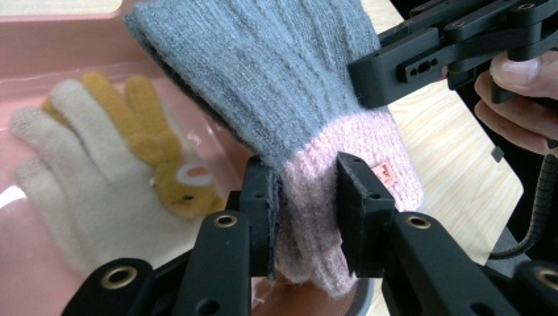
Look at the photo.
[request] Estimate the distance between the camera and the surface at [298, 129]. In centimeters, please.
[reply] About 9.0 centimetres.
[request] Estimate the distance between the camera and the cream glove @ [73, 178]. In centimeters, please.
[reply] About 16.9 centimetres.
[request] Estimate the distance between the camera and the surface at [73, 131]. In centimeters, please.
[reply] About 18.8 centimetres.
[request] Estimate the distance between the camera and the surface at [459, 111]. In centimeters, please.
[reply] About 55.2 centimetres.
